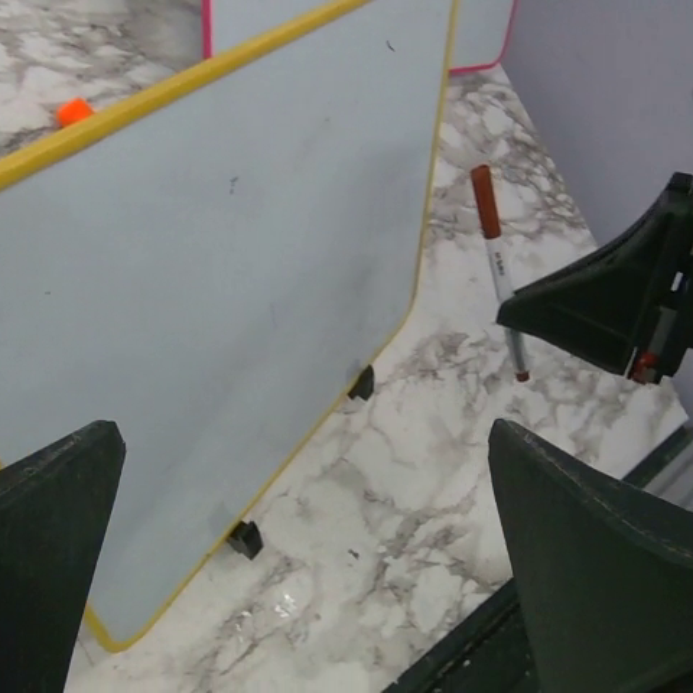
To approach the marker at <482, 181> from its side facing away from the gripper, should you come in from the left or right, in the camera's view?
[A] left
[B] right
B
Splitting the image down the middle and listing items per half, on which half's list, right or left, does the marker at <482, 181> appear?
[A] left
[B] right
B
